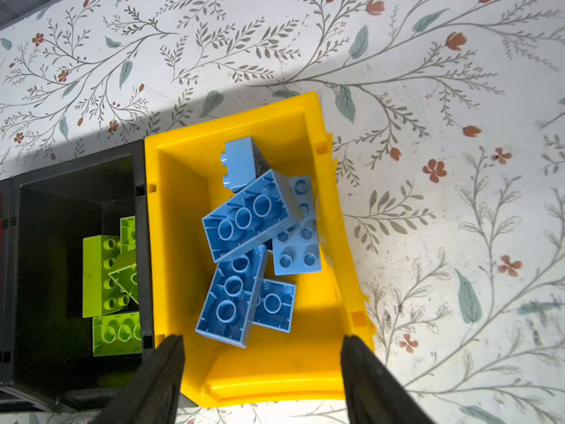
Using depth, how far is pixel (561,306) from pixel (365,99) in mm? 196 mm
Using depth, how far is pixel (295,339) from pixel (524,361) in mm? 155 mm
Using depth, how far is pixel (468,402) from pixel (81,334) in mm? 307 mm
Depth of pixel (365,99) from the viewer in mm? 234 mm
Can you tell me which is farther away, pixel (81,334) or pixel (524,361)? pixel (81,334)
